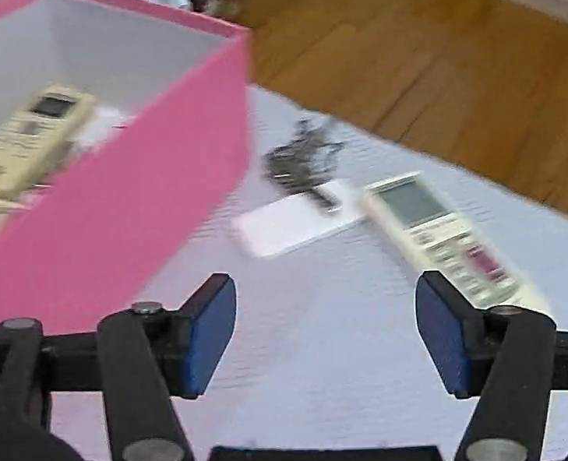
Distance from the surface at (343,229) to the surface at (32,251)? -> Around 19.8 cm.
Does the camera see the surface at (464,238) from a shorter distance than the surface at (215,389)? Answer yes or no. -> No.
Is the surface at (32,251) less than 43 cm from the camera? Answer yes or no. -> Yes.
The surface at (343,229) — depth? -> Around 37.0 cm.
distance from camera to the surface at (461,404)? -> Around 28.6 cm.
How much distance lies between the surface at (537,96) and the surface at (79,106), point to point? -> Around 139.7 cm.
For this image, determine the depth of the surface at (537,96). -> Around 149.1 cm.
